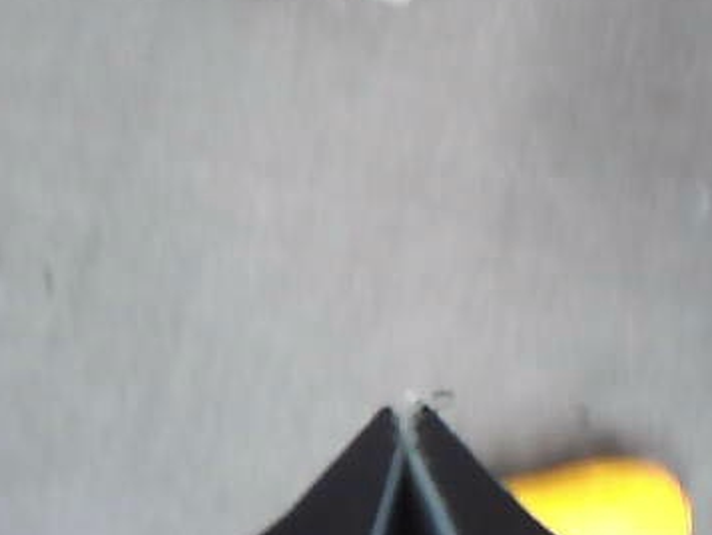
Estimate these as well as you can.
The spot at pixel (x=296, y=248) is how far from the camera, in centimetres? 41.5 cm.
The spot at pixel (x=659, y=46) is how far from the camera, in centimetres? 45.3 cm.
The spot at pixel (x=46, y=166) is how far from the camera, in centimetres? 40.4 cm.
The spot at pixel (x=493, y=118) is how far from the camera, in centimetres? 43.6 cm.
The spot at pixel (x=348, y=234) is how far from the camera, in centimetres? 41.9 cm.
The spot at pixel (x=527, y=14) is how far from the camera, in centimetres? 44.6 cm.
